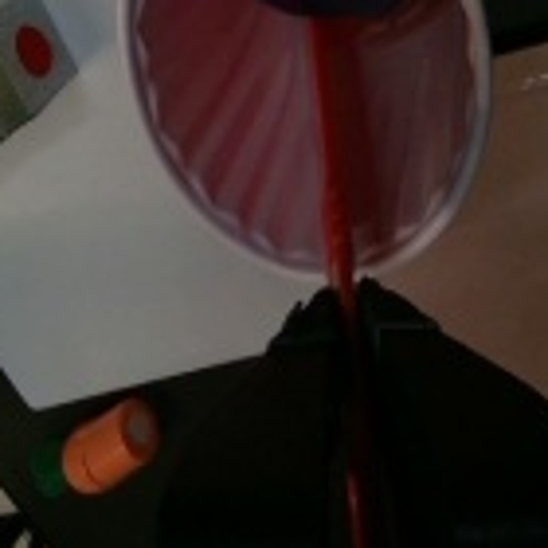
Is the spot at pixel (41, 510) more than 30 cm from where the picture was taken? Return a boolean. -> True
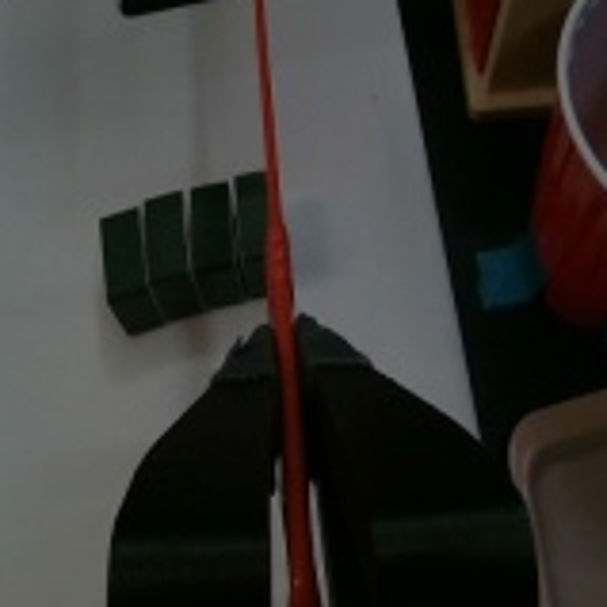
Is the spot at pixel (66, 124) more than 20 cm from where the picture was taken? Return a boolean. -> True
